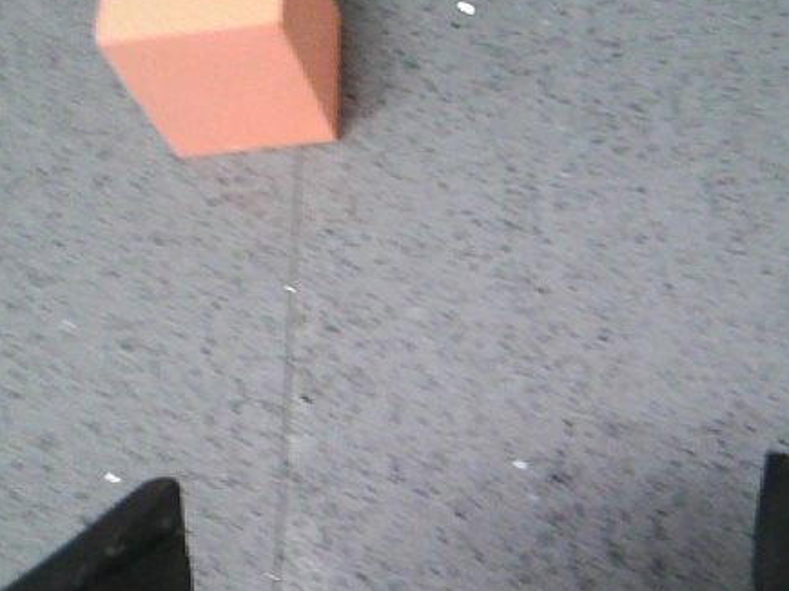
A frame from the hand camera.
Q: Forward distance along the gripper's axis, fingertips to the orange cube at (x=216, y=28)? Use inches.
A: Looks like 7.4 inches.
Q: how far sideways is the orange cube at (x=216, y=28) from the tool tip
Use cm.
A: 7.7 centimeters left, roughly.
